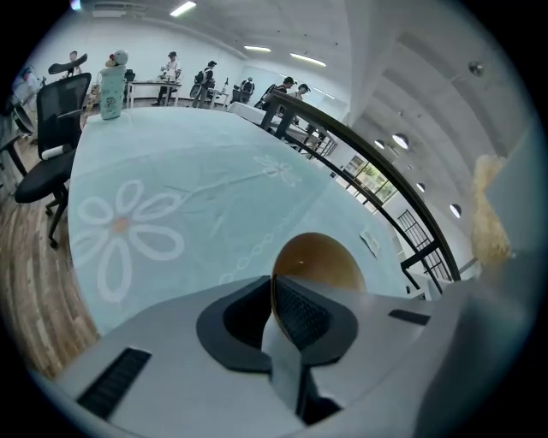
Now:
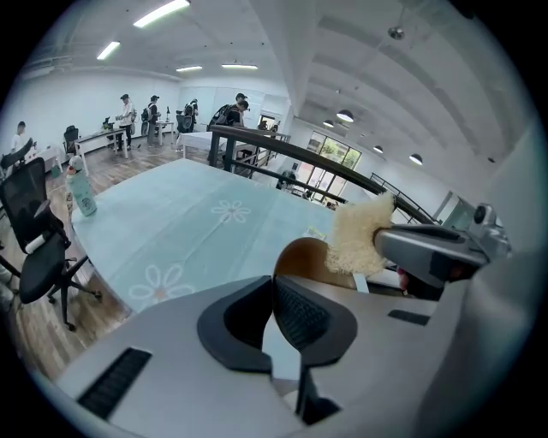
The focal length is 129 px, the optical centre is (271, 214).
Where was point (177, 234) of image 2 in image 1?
[198, 161]
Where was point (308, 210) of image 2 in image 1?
[361, 210]
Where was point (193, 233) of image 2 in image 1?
[222, 168]
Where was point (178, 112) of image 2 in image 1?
[236, 87]
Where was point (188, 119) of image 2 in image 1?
[246, 94]
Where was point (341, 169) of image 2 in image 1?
[401, 181]
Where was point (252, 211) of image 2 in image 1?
[303, 181]
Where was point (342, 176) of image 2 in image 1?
[399, 190]
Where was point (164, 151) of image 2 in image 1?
hidden
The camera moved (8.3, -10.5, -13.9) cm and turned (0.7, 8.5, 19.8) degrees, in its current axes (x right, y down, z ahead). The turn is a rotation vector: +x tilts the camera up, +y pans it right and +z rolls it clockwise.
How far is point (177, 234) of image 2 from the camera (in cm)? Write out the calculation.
Match in image 1: (198, 161)
Lens distortion: too large to triangulate
Depth by eye: about 34.0 cm
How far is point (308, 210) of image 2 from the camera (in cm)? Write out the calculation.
Match in image 1: (361, 210)
Lens distortion: too large to triangulate
Depth by eye: about 68.1 cm
